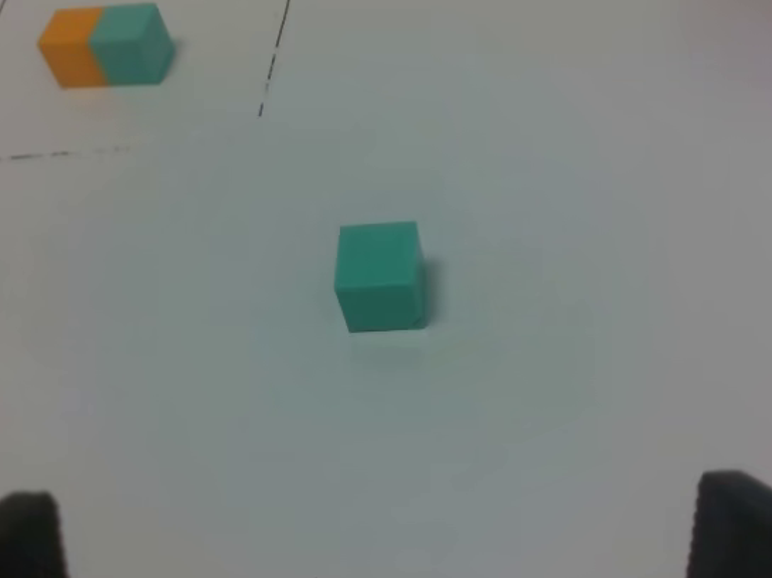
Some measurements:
**If the column index for the orange block at 64,47 were accidentally copied from the teal cube at 378,275, would it be too small or too large, with columns numbered left to right?**
too large

**After rotating the image 180 degrees, is the teal cube at 378,275 on the right or left of the orange block at 64,47?**
left

**In a camera frame with z pointing forward, is the z-offset from the orange block at 64,47 to the teal cube at 378,275 positive or negative?**
negative

